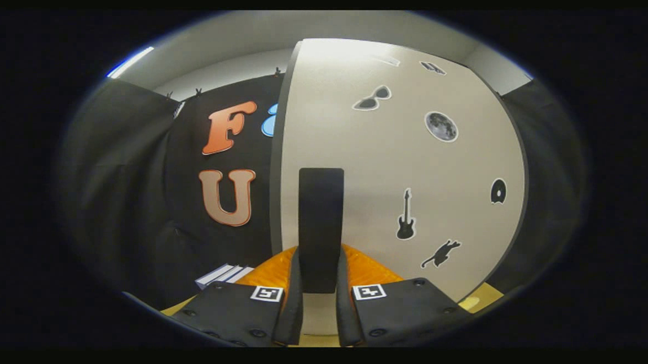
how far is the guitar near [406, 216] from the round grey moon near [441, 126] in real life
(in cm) 13.4 centimetres
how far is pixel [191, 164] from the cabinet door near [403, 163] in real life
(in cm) 98.7 centimetres
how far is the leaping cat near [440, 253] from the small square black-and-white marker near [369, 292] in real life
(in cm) 17.2 centimetres
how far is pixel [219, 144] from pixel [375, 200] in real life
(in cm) 83.4 centimetres
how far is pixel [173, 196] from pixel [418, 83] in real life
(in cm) 114.0 centimetres
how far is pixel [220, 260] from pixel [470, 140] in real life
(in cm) 103.3 centimetres
